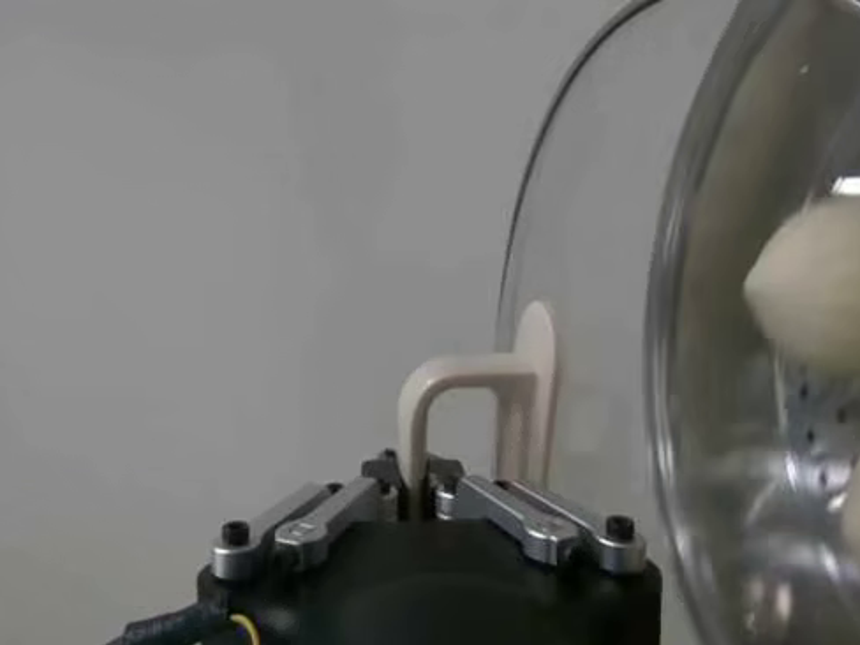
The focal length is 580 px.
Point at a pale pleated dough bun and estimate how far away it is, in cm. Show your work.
Pixel: (841, 282)
Edges: (840, 200), (840, 374)
Size in the image = 374 − 200 = 174 px
Actual size ≈ 7.6 cm
Depth = focal length × actual size / size in the image = 580 × 7.6 / 174 = 25.3 cm
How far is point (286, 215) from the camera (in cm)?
53.7
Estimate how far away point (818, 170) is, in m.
0.272
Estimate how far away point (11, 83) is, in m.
0.549
